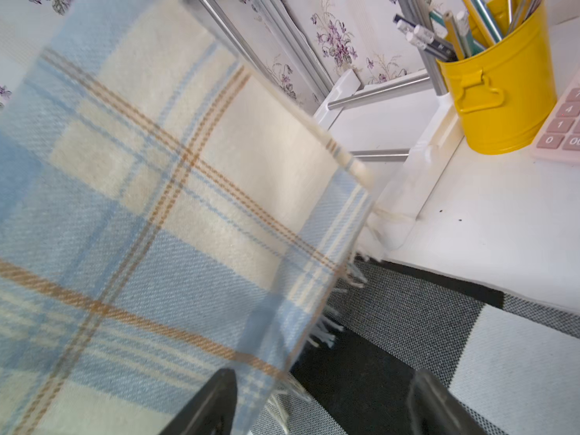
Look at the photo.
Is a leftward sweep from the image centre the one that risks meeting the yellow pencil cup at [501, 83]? No
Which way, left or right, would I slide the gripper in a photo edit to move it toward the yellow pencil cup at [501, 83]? Right
